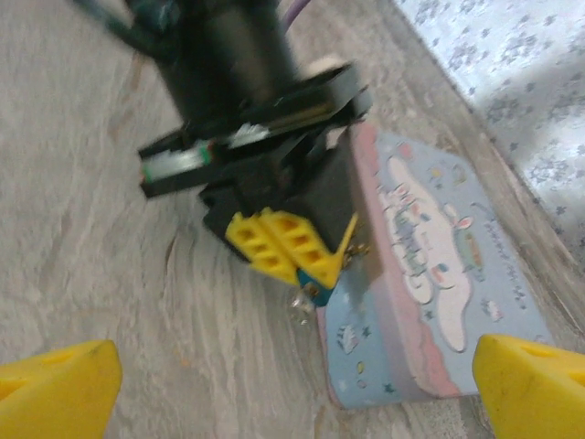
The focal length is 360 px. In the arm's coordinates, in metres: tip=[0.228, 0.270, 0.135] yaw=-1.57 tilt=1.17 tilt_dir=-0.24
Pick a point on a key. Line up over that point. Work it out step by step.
Key: at (297, 307)
Going straight down, the gripper lands at: (186, 417)
Error right in the image ~ 0.060 m
Error up in the image ~ 0.067 m
Image right, in the arm's axes = (cos(yaw), sin(yaw)) = (cos(-1.57), sin(-1.57)) = (0.001, -1.000)
Image up, in the arm's axes = (-sin(yaw), cos(yaw)) = (1.000, 0.001)
Move = error right * image right + error up * image up = 0.060 * (0.001, -1.000) + 0.067 * (1.000, 0.001) = (0.067, -0.060) m
Goal = tip + move = (0.228, 0.270) + (0.067, -0.060) = (0.295, 0.210) m
Length of the move = sqrt(0.067**2 + (-0.060)**2) = 0.090 m
Lined up before moving (within 0.02 m)? 0.090 >= 0.02, so no
